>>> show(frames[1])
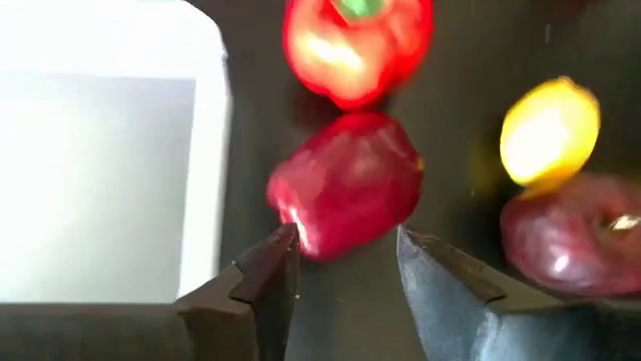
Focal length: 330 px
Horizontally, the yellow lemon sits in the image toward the right.
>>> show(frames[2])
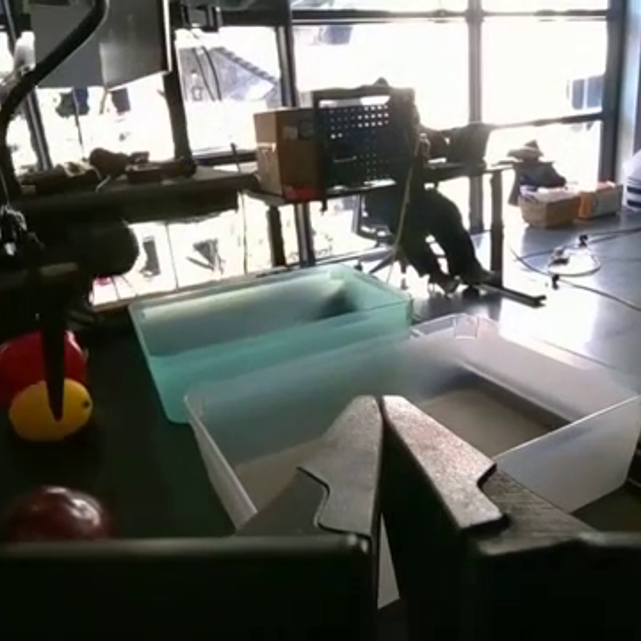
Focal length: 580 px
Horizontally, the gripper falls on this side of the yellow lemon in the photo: right
